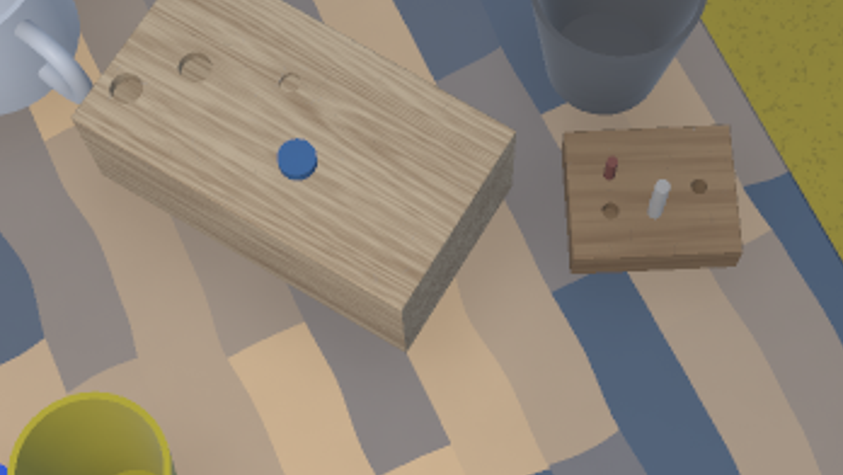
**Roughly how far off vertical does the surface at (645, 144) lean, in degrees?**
90

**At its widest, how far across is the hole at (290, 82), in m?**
0.01

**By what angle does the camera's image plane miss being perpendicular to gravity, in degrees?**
19

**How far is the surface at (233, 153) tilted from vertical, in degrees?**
90

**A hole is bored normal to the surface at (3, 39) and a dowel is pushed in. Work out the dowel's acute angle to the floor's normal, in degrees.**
89

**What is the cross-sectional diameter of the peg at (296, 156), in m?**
0.02

